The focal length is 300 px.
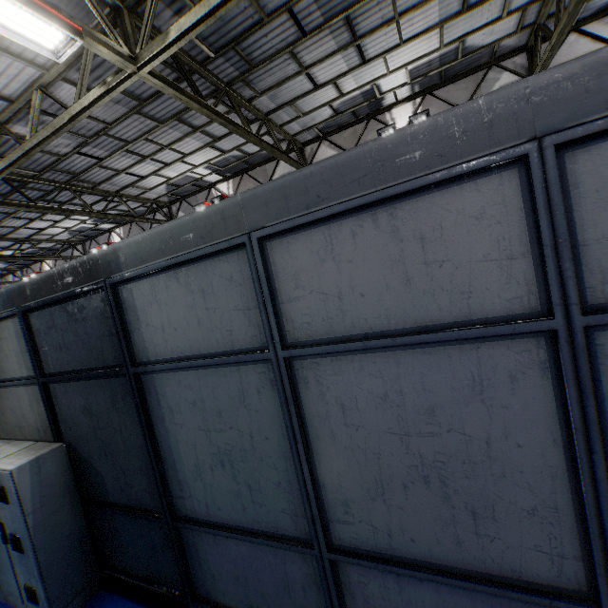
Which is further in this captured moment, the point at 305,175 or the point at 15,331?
the point at 15,331

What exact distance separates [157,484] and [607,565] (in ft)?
13.2

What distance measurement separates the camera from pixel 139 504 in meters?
3.88

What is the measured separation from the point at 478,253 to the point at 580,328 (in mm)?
694

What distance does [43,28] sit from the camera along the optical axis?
4020 millimetres

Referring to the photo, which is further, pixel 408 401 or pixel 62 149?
pixel 62 149

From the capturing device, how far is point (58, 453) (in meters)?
4.22

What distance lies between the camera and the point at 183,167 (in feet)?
39.5

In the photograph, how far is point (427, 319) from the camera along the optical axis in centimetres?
213

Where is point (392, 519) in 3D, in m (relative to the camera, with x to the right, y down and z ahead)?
(0.72, 1.75, 2.47)

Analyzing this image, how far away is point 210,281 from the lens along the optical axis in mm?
2873

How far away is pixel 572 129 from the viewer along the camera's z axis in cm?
164

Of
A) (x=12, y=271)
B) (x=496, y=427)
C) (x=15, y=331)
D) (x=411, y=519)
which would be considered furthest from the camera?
(x=12, y=271)

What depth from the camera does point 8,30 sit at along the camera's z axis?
395cm

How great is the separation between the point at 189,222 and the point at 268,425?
2016 millimetres

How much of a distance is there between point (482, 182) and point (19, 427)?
7.03 meters

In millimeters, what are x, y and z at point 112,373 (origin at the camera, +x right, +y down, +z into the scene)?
(-2275, 830, 3613)

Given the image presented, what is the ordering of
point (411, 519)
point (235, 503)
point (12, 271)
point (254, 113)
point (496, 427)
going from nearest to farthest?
point (496, 427)
point (411, 519)
point (235, 503)
point (254, 113)
point (12, 271)

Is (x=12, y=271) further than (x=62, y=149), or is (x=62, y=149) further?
(x=12, y=271)

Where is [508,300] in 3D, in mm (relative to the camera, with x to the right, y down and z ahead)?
(1292, -21, 1919)

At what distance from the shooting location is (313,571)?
2.89 metres

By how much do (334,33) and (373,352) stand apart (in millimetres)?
8144

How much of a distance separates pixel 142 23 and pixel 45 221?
13443mm
